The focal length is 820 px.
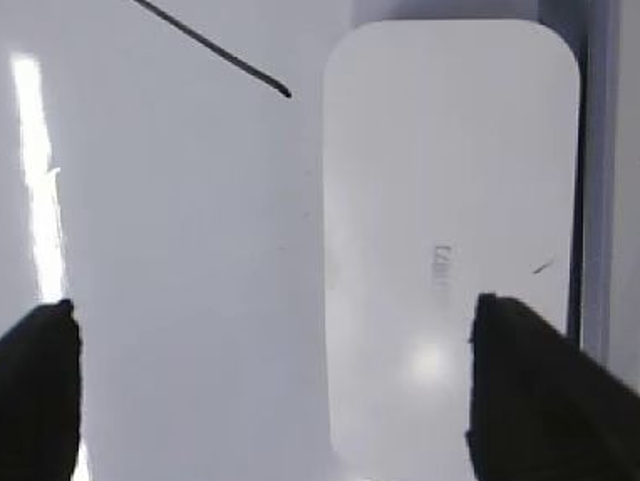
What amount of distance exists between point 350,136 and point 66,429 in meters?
0.12

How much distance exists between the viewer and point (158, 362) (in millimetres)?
281

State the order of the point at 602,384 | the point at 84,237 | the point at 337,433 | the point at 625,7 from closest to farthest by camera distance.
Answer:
the point at 602,384, the point at 625,7, the point at 337,433, the point at 84,237

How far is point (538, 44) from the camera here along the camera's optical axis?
0.630 ft

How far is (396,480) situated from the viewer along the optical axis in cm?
23.9

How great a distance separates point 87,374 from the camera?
290 mm

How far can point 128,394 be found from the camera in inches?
11.35

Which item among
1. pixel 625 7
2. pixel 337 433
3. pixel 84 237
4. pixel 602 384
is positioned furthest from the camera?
pixel 84 237

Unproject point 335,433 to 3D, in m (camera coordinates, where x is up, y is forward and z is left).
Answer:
(-0.054, 0.237, -0.004)

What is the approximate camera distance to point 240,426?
0.926 ft

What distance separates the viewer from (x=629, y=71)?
8.53 inches

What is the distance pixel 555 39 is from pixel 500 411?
4.39 inches

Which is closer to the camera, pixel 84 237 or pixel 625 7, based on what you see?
pixel 625 7

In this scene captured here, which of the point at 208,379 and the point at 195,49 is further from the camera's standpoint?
the point at 208,379

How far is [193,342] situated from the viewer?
0.28 m

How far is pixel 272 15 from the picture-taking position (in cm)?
22.9

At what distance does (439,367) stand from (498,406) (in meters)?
0.11

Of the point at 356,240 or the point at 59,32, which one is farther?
the point at 59,32

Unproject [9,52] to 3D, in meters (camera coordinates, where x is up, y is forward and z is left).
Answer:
(0.059, 0.252, 0.098)

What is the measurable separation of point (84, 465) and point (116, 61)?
150mm

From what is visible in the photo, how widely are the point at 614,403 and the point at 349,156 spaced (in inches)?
4.93

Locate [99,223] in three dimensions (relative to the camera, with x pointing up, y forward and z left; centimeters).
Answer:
(0.5, 26.7, 7.2)
